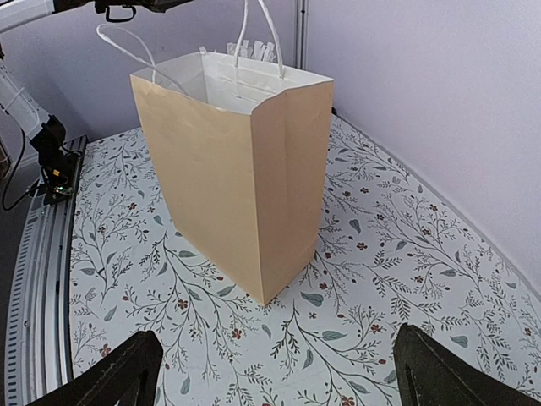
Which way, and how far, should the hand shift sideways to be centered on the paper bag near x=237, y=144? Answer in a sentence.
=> The left/right gap between the gripper fingers and the paper bag near x=237, y=144 measures 2.6 centimeters left.
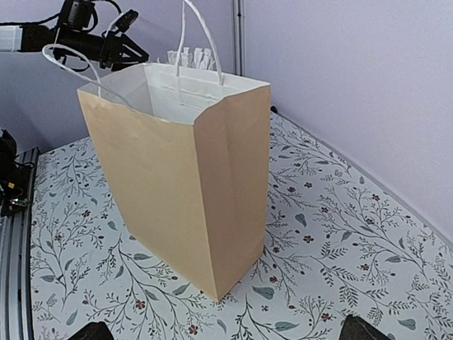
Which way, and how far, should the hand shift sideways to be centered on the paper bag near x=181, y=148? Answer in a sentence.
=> The left/right gap between the gripper fingers and the paper bag near x=181, y=148 measures 3.1 centimeters left.
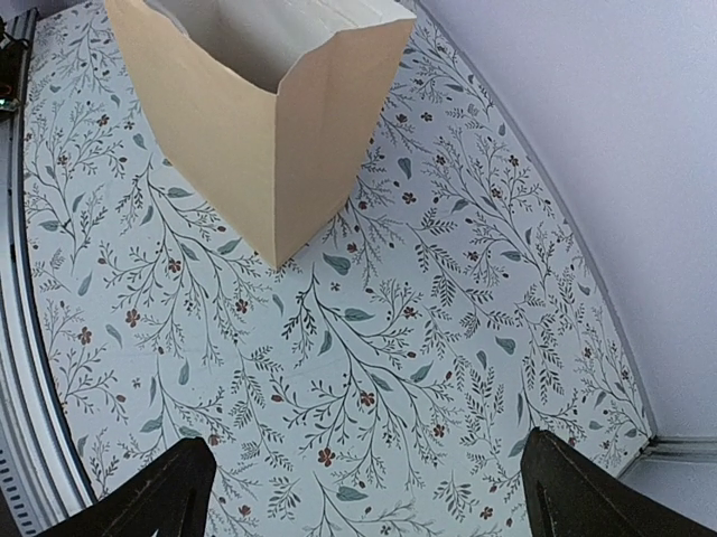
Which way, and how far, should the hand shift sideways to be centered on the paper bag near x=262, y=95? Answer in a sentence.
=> The left/right gap between the gripper fingers and the paper bag near x=262, y=95 measures 4.5 centimeters left.
